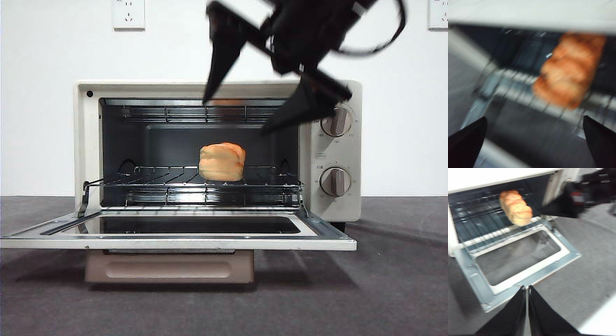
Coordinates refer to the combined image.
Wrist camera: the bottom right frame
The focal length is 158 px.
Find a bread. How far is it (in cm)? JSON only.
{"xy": [516, 207], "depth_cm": 40.0}
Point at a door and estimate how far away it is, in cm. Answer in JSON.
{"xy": [528, 269], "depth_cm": 38.2}
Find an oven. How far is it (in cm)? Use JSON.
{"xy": [483, 178], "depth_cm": 27.6}
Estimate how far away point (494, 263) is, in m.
0.419
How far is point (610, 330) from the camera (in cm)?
37.2
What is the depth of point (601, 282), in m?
0.449
